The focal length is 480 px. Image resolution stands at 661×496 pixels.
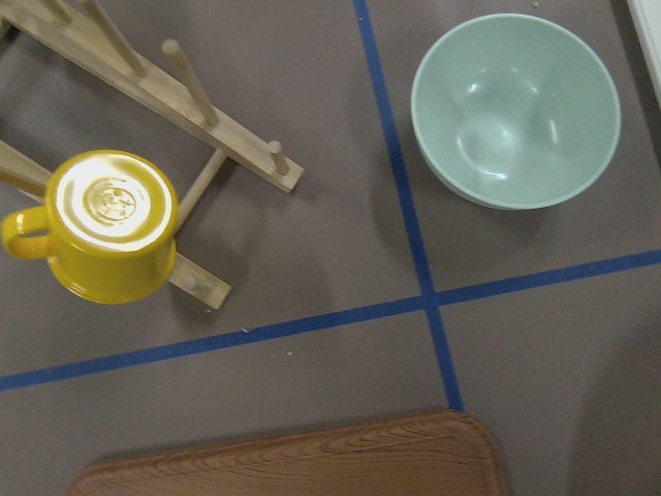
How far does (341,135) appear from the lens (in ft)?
1.205

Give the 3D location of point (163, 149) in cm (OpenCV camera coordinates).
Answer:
(-12.8, -7.7, 36.9)

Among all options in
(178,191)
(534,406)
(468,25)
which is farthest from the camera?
(178,191)

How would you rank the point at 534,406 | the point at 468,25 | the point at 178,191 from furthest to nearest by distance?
1. the point at 178,191
2. the point at 534,406
3. the point at 468,25

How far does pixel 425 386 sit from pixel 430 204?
13.3 cm

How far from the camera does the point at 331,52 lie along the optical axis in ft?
1.240

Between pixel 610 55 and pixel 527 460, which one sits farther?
pixel 610 55

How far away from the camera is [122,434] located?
34.0 centimetres

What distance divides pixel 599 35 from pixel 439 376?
0.288 meters

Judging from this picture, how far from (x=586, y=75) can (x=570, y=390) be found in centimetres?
21.3

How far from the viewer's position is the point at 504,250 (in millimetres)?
351

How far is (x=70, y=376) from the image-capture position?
0.348 meters

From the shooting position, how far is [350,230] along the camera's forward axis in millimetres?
357

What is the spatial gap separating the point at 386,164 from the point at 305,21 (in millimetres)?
135

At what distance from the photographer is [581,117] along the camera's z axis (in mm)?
318

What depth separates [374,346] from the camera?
0.345 meters

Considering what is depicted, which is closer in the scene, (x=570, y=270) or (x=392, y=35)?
(x=570, y=270)

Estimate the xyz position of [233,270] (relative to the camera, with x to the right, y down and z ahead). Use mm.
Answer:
(-72, 15, 355)

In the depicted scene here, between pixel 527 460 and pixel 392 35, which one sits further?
pixel 392 35

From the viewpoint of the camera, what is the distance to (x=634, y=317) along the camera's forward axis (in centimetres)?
34.2

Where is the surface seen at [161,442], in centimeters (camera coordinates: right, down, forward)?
(-11.9, 13.6, 33.9)

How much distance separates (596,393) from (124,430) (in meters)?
0.334

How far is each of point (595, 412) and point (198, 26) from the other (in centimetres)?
41.6
